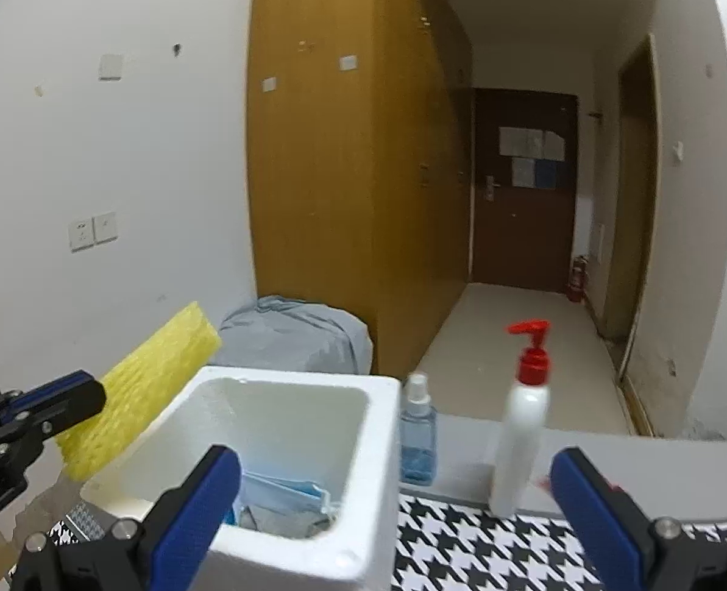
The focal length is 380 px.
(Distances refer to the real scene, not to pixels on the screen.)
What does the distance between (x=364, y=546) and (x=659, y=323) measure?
71.90 inches

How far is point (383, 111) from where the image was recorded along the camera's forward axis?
1.324 meters

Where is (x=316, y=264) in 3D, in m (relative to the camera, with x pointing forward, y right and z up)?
(1.518, -0.192, 0.127)

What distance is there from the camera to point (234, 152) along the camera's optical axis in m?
1.427

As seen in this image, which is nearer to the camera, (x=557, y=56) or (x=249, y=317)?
(x=249, y=317)

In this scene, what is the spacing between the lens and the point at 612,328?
232.3 cm

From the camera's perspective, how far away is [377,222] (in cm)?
140.1

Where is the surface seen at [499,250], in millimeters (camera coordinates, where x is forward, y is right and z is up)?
(3598, 1362, 483)

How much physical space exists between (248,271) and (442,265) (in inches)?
55.53

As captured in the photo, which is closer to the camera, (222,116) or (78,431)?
(78,431)

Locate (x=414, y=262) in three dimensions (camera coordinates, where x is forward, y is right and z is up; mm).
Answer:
(1908, 258, 169)

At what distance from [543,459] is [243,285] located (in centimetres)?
144.7

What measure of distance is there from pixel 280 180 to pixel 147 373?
1.430 meters

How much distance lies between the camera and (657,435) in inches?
44.53

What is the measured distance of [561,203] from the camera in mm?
3209

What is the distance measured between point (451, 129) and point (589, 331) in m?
1.864

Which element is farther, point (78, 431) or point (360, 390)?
point (360, 390)

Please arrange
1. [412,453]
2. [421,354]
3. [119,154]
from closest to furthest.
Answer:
[412,453], [119,154], [421,354]

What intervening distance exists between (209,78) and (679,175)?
6.507 feet

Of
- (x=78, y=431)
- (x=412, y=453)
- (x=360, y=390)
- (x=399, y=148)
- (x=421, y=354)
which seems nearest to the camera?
(x=78, y=431)

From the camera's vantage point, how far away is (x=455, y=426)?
1.495ft

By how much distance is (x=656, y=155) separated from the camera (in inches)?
55.33

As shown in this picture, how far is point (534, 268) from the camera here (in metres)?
3.497
